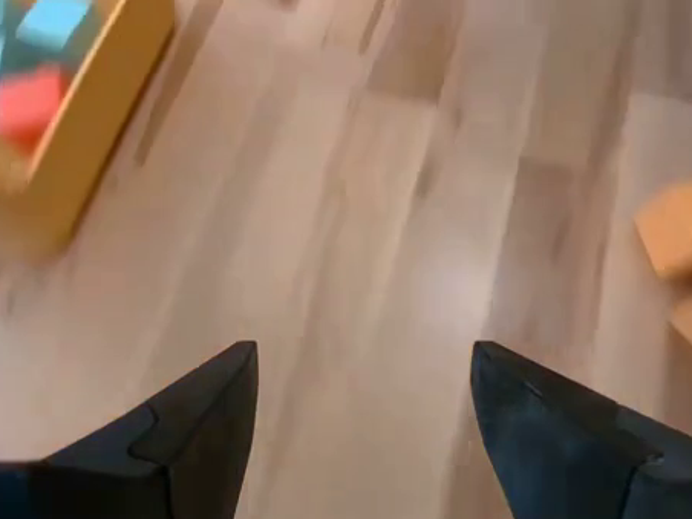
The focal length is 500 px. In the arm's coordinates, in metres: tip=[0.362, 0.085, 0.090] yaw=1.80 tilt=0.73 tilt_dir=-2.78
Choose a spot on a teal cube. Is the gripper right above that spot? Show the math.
Teal cube: pixel (71, 25)
Going straight down, the gripper lands at: (379, 415)
Offset right in the picture ≈ -0.141 m
Offset up in the picture ≈ 0.181 m
Picture right, in the arm's axes = (cos(yaw), sin(yaw)) = (cos(1.80), sin(1.80)) = (-0.227, 0.974)
Picture up, in the arm's axes = (-sin(yaw), cos(yaw)) = (-0.974, -0.227)
Move = offset right · picture right + offset up · picture up = -0.141 · (-0.227, 0.974) + 0.181 · (-0.974, -0.227) = (-0.144, -0.178) m
Target = tip + move = (0.362, 0.085) + (-0.144, -0.178) = (0.218, -0.093) m
Length of the move = √((-0.144)² + (-0.178)²) = 0.229 m
Lined up (within 0.02 m)? 0.229 ≥ 0.02, so no
